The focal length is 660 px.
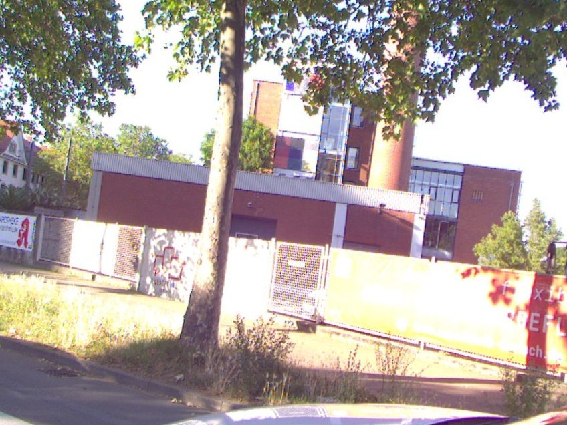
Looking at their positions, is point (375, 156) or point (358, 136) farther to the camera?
point (358, 136)

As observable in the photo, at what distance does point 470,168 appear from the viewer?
63.6 meters

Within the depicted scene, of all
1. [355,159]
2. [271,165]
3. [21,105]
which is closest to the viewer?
[21,105]

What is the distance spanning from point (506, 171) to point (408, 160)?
42.4ft

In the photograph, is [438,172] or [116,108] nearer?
[116,108]

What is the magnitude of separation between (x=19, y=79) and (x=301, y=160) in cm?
3656

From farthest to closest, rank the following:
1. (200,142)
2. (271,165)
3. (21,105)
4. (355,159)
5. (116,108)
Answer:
(355,159) > (200,142) > (271,165) > (21,105) > (116,108)

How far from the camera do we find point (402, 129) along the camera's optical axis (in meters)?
10.1

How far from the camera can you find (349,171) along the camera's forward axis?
6365cm

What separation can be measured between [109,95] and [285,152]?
36863 mm

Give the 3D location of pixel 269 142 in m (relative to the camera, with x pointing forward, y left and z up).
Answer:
(53.79, 1.14, 5.44)

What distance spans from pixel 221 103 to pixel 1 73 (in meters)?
13.7

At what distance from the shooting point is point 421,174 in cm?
6754

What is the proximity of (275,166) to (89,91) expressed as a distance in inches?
1385

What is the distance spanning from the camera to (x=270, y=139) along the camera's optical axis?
177 ft

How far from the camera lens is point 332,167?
61.7 m

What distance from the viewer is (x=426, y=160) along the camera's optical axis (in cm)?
6356

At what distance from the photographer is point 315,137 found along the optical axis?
55074 millimetres

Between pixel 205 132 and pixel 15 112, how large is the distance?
35.4 m

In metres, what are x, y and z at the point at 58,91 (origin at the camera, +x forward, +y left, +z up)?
(19.59, 6.68, 3.44)

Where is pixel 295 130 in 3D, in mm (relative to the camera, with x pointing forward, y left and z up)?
(55032, -1002, 6443)

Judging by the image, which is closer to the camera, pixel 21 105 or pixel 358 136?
pixel 21 105

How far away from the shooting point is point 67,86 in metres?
18.6
